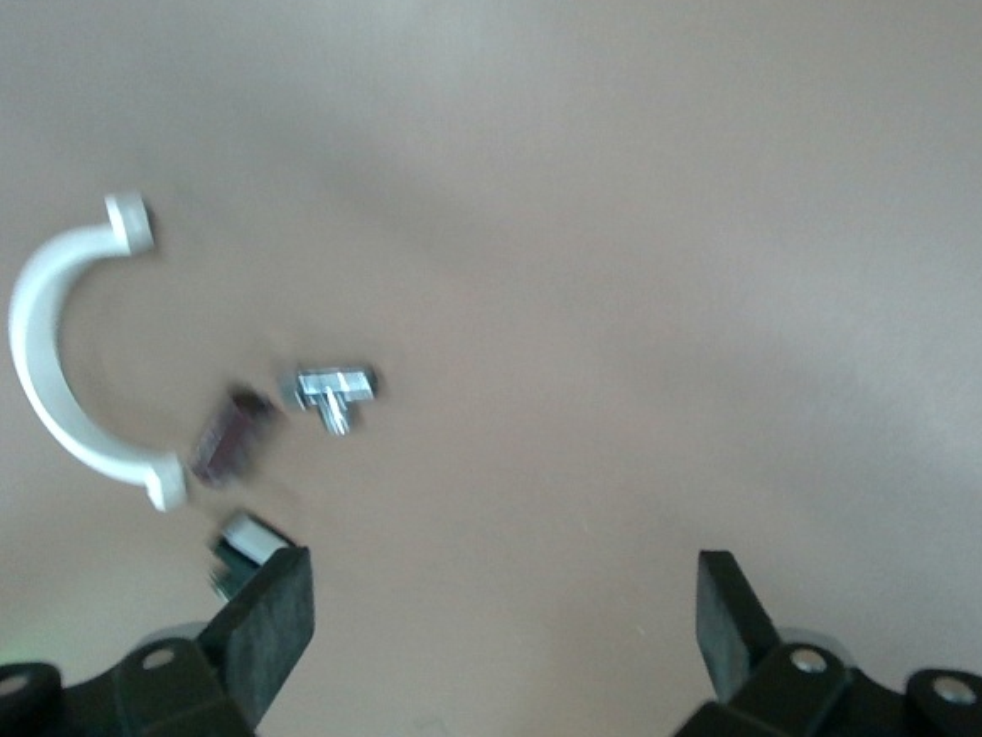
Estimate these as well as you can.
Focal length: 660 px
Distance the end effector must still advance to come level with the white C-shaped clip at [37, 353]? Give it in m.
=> About 0.267 meters
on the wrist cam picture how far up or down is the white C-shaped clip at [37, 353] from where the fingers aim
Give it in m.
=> Up: 0.030 meters
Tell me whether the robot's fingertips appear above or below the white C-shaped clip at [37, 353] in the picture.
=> Below
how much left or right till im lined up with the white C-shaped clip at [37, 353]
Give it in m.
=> Left: 0.325 meters
